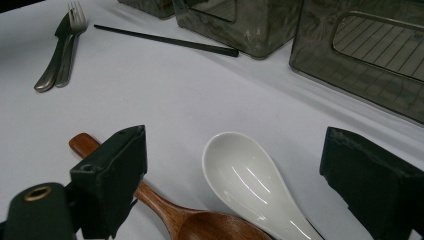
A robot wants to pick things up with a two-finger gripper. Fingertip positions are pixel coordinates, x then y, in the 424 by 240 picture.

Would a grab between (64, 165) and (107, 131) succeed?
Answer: Yes

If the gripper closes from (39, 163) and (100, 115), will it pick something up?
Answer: No

